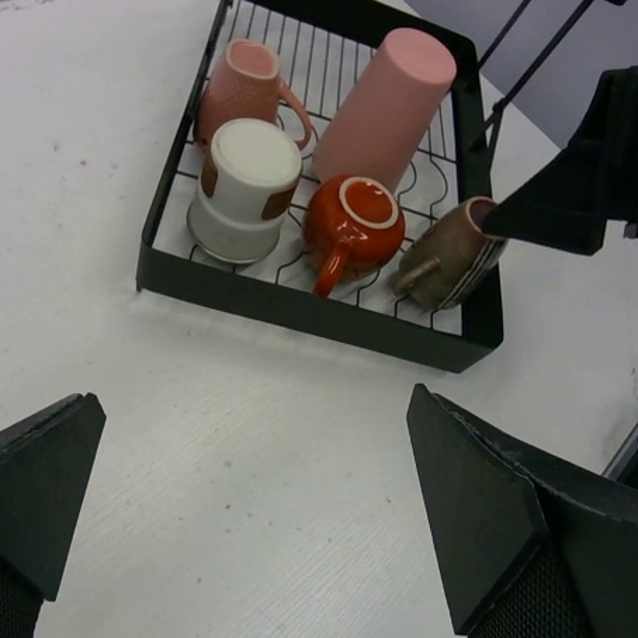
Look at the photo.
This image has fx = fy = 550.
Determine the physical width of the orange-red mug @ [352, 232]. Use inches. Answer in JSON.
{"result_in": 3.1}
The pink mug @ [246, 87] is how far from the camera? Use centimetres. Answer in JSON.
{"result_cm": 41.4}
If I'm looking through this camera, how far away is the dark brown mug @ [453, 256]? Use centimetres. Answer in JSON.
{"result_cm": 42.7}
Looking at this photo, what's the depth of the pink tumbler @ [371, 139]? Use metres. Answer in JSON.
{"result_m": 0.448}
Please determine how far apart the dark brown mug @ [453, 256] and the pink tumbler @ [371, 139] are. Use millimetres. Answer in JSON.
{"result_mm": 118}
